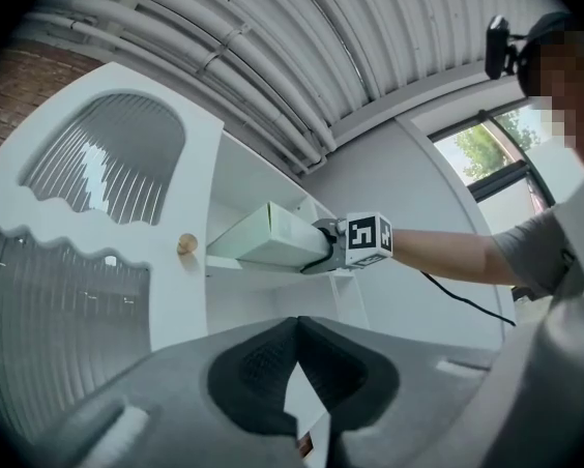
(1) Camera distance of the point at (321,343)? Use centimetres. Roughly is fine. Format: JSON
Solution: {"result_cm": 8}
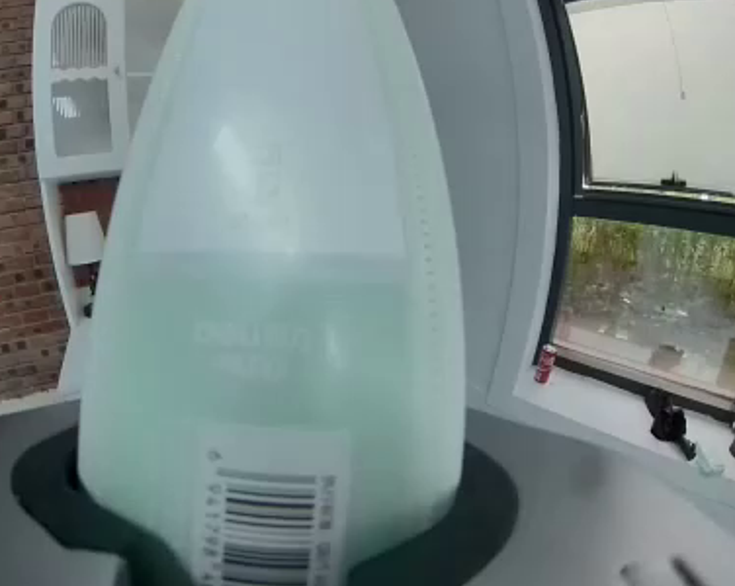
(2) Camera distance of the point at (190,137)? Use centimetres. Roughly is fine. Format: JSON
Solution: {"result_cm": 6}
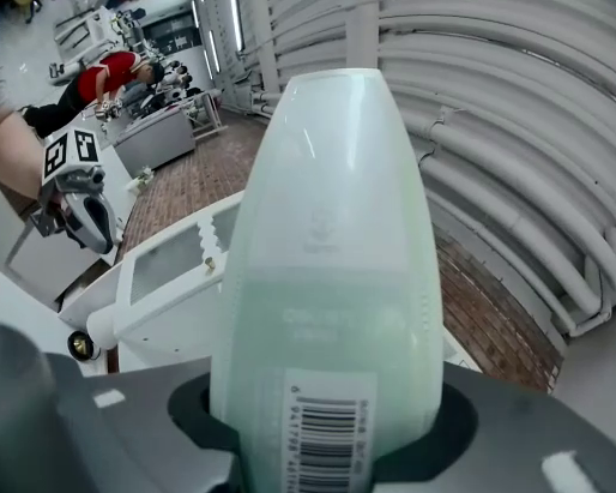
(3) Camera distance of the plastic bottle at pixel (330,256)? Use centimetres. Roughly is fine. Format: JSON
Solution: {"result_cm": 7}
